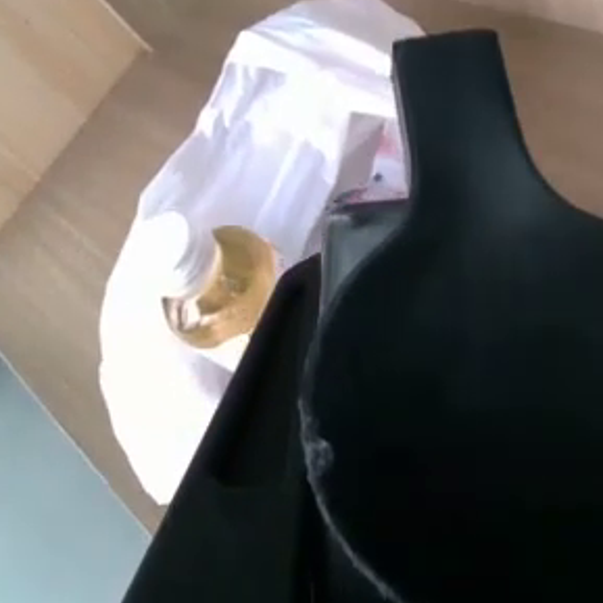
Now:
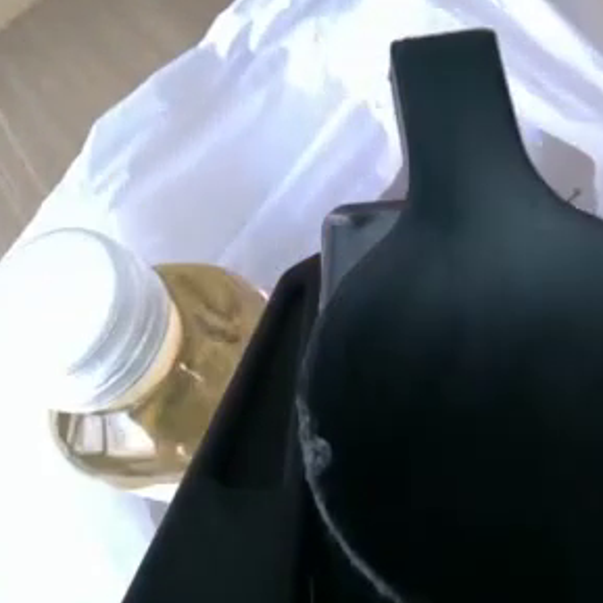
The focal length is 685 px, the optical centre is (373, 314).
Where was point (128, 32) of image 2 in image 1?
[140, 144]
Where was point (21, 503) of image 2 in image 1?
[158, 409]
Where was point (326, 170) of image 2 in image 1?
[291, 190]
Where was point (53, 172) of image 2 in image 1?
[116, 245]
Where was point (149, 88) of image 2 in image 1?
[169, 167]
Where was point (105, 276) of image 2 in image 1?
[182, 228]
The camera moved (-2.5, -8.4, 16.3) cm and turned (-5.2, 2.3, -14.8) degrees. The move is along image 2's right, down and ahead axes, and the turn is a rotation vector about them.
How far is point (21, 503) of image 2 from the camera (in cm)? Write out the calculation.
In image 1: (158, 409)
Lens distortion: small
Corrected for the turn = (158, 409) rotated by (5.2, -2.3, 14.8) degrees = (119, 286)
Disparity in y = 286 - 503 = -217 px
Pixels from centre = 286 - 314 = -28 px
Depth = (focal length * move down - pixels from centre * move ahead) / disparity = (685 * (-8.4) - (-28) * 16.3) / (-217) = (-5754 - (-456.4)) / (-217) = -5297.6 / (-217) = 24.4 cm
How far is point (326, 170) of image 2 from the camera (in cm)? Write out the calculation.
In image 1: (291, 190)
Lens distortion: small
Corrected for the turn = (291, 190) rotated by (5.2, -2.3, 14.8) degrees = (305, 103)
Disparity in y = 103 - 170 = -67 px
Pixels from centre = 103 - 314 = -211 px
Depth = (focal length * move down - pixels from centre * move ahead) / disparity = (685 * (-8.4) - (-211) * 16.3) / (-67) = (-5754 - (-3439.3)) / (-67) = -2314.7 / (-67) = 34.5 cm
